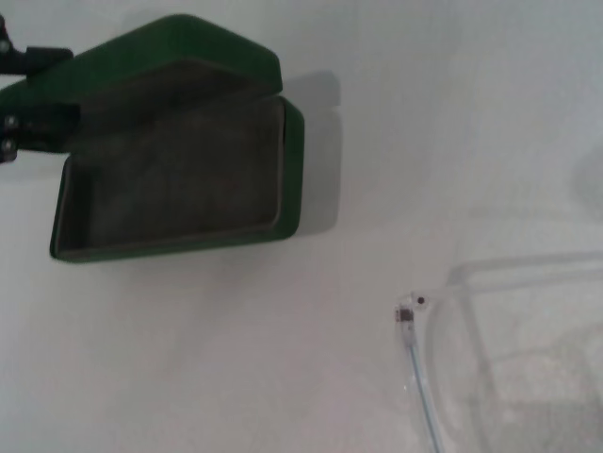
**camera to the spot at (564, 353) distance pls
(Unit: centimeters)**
Roughly 24.0 centimeters.

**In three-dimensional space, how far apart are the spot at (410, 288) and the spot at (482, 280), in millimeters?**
Roughly 34 millimeters.

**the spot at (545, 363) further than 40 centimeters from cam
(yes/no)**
No.

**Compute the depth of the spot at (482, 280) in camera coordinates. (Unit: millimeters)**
Roughly 264 millimeters.

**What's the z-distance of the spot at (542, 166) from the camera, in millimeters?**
Roughly 274 millimeters.

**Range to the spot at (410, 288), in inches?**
Roughly 10.9 inches.

